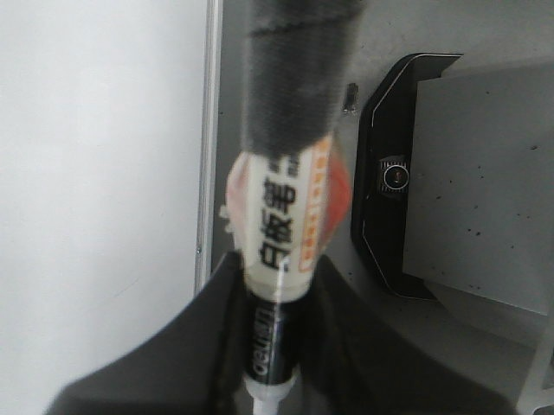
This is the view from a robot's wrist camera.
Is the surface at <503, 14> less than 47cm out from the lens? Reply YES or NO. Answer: NO
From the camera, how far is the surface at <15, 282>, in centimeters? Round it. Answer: 26cm
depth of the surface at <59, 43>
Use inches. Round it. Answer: 11in
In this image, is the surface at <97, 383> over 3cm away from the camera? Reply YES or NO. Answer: YES
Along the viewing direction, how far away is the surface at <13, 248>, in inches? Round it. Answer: 10in
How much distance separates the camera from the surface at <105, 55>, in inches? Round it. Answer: 12in
